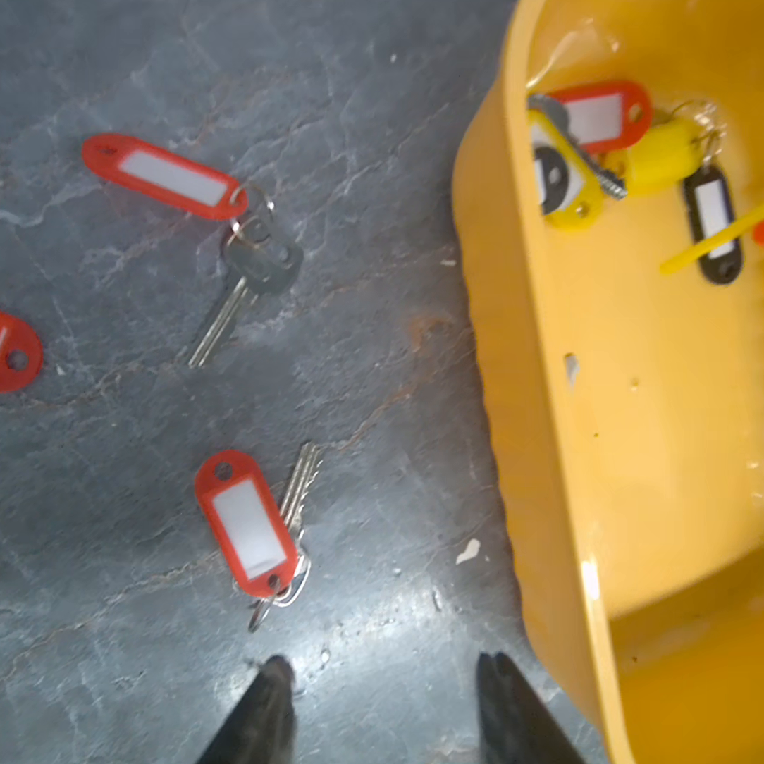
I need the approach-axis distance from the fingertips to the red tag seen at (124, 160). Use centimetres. 9.9
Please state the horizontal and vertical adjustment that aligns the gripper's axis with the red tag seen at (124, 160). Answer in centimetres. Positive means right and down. (-8.0, -8.5)
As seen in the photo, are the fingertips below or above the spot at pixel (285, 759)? above
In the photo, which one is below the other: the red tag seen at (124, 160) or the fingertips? the fingertips
